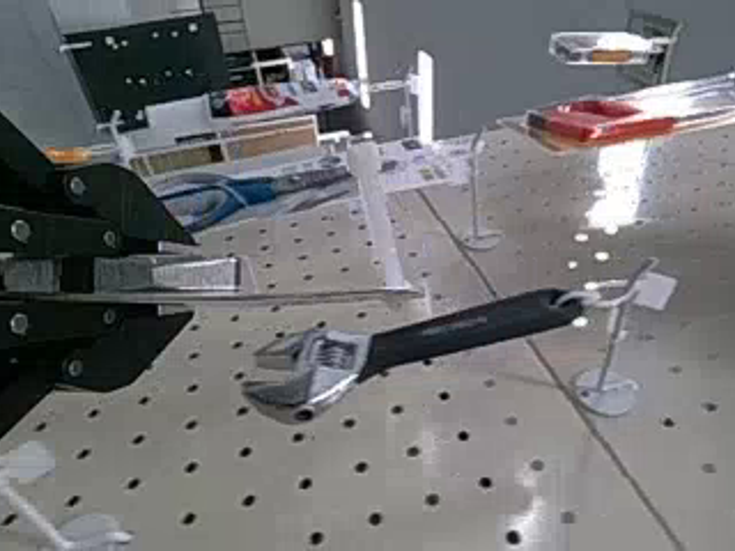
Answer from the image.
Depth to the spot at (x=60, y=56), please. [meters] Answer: ~4.200 m.
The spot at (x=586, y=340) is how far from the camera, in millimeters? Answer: ~319 mm.
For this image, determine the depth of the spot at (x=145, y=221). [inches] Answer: ~4.9 in.
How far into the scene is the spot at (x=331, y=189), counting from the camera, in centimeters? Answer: ~33.3 cm.
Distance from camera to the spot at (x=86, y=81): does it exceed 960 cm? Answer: Nope.
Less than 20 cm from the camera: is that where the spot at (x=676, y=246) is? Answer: Nope.
